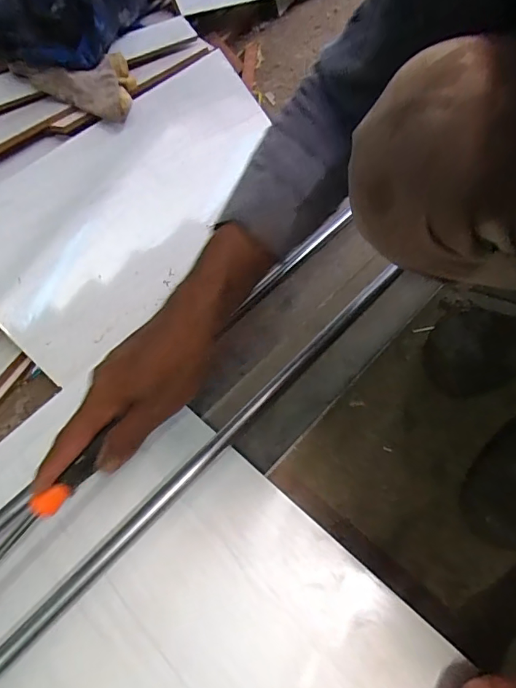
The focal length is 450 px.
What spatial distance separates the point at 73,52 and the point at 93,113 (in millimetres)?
71

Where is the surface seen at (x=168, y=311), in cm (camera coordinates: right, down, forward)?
(-7.1, -2.5, 36.1)

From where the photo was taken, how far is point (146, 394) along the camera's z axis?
34.1 cm

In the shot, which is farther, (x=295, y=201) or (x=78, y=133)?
(x=78, y=133)

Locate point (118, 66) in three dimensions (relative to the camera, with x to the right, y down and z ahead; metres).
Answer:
(-0.190, -0.378, 0.629)

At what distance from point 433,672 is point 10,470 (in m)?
0.488

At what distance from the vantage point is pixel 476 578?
51.3cm

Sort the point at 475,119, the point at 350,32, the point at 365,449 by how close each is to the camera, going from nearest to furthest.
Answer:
the point at 475,119 → the point at 350,32 → the point at 365,449

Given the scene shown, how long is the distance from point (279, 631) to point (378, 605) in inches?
4.08

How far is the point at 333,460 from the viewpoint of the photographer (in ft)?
1.862

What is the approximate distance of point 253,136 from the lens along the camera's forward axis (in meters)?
0.735

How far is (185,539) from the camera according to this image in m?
0.479

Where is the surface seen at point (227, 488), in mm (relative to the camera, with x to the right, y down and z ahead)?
(-34, 161, 503)

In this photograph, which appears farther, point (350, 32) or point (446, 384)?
point (446, 384)

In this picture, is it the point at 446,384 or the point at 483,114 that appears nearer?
the point at 483,114

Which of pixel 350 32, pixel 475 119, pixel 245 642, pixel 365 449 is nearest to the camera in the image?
pixel 475 119

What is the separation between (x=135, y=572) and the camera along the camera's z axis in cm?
46.2

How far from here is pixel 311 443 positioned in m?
0.571

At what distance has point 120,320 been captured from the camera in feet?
1.974

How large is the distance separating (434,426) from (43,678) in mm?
503

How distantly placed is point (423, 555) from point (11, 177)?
2.260ft

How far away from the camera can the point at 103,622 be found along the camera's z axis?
0.444m

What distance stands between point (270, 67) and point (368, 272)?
51.8 centimetres
